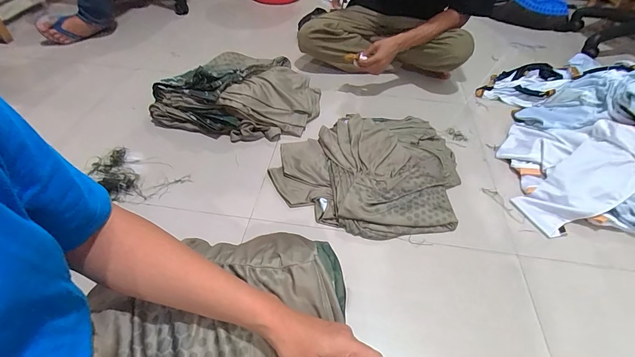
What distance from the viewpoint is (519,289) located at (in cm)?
66.8

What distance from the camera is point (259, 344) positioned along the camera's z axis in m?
0.415

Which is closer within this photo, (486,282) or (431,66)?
(486,282)

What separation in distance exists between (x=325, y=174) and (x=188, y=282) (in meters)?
0.502

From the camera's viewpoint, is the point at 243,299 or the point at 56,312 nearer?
the point at 56,312

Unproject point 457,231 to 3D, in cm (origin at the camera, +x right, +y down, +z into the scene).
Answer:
(31.8, 12.1, 74.4)

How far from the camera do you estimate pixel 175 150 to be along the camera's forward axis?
0.914m

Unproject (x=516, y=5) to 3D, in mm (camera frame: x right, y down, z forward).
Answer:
(976, -847, 1607)

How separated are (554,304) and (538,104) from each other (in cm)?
68.7

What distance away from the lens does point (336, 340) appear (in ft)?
1.235

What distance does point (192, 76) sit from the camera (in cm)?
93.7

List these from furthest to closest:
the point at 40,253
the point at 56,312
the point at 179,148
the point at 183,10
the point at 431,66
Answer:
the point at 183,10 → the point at 431,66 → the point at 179,148 → the point at 56,312 → the point at 40,253

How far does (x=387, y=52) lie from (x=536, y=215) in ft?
2.065

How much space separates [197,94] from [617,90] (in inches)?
45.90

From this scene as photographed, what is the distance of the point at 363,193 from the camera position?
0.751 meters

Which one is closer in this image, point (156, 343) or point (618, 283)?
point (156, 343)

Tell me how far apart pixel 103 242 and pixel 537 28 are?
2.015 m

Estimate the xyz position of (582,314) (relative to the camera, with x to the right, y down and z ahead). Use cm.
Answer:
(51.5, 26.4, 63.7)

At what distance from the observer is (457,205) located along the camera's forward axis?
31.43 inches

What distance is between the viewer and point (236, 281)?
412mm

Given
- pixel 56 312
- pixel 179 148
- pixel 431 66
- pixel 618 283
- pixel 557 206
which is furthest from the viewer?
pixel 431 66

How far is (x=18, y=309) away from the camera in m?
0.248

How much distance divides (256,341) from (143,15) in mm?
1563
